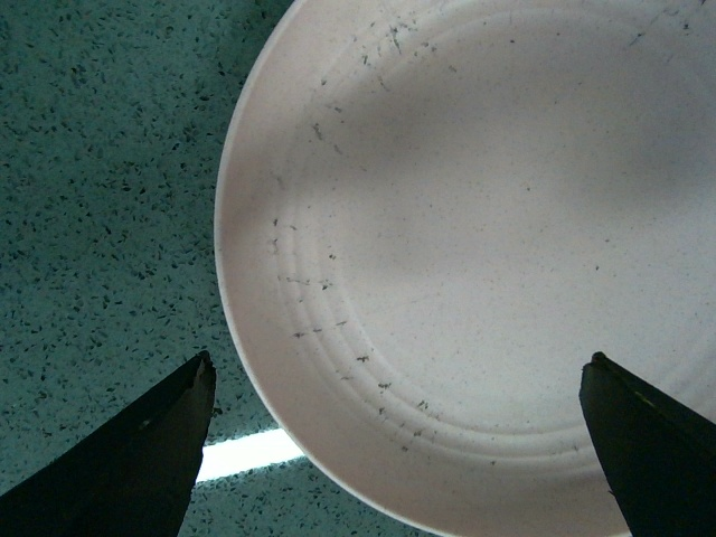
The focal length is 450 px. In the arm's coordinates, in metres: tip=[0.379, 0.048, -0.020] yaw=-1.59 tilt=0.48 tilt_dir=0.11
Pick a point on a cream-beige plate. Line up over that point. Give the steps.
Cream-beige plate: at (465, 196)
Where the gripper would land: (390, 322)
Offset right in the picture ≈ 0.026 m
Offset up in the picture ≈ 0.048 m
Picture right, in the arm's axes = (cos(yaw), sin(yaw)) = (cos(-1.59), sin(-1.59)) = (-0.019, -1.000)
Picture up, in the arm's axes = (-sin(yaw), cos(yaw)) = (1.000, -0.019)
Move = offset right × picture right + offset up × picture up = 0.026 × (-0.019, -1.000) + 0.048 × (1.000, -0.019) = (0.048, -0.027) m
Target = tip + move = (0.379, 0.048) + (0.048, -0.027) = (0.427, 0.021) m
Distance to move = √(0.048² + (-0.027)²) = 0.055 m
Lined up already (within 0.02 m)? 0.055 ≥ 0.02, so no
